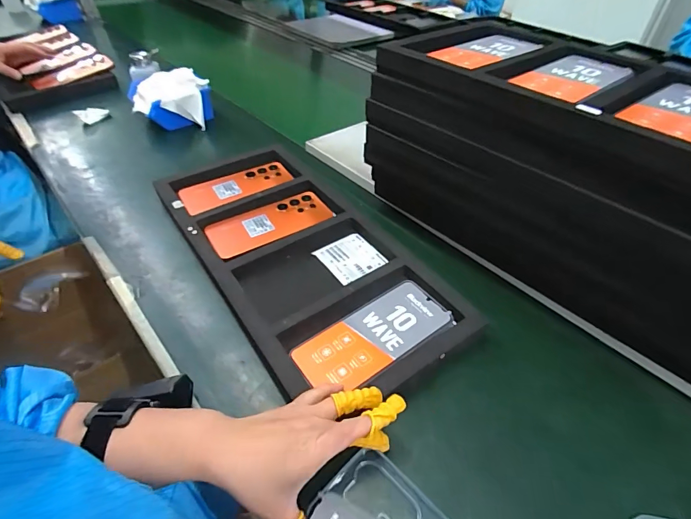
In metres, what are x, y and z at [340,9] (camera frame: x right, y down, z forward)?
(-0.014, -0.934, 1.478)

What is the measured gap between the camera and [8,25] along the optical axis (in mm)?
1402

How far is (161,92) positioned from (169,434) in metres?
0.688

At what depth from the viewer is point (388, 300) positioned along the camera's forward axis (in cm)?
45.7

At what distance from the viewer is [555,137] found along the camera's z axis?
0.350 metres

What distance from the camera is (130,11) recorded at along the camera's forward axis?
1.640 meters

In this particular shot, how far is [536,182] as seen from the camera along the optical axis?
0.379 m

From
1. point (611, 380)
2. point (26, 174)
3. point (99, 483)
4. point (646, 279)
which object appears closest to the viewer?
point (99, 483)

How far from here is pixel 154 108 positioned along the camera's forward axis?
76.2cm

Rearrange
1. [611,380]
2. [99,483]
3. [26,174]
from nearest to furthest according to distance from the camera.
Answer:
[99,483] < [611,380] < [26,174]

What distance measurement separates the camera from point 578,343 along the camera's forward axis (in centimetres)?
43.6

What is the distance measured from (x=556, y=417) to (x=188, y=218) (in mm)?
506

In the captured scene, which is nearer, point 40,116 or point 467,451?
point 467,451

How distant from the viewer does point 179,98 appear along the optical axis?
761 millimetres

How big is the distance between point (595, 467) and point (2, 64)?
1271 mm

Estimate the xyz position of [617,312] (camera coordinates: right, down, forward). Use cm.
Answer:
(28.1, 5.4, 39.5)

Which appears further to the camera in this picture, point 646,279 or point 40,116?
point 40,116

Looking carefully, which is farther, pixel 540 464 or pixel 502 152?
pixel 502 152

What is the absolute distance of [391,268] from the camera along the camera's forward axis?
48.7 cm

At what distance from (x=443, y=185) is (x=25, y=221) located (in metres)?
0.967

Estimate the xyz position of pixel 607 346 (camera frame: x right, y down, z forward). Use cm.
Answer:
(29.7, 9.8, 43.4)

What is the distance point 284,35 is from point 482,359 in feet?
4.211

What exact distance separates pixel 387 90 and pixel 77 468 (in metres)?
0.456
